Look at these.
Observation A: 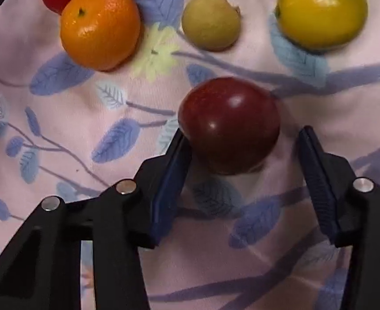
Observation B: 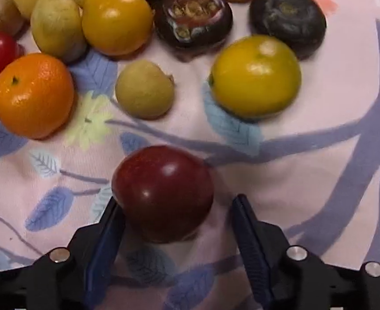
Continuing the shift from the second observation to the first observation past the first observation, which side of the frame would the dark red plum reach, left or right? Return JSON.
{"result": "right"}
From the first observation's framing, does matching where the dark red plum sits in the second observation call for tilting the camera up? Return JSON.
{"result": "yes"}
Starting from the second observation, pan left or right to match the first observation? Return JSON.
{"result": "left"}
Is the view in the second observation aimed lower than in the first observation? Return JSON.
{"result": "no"}
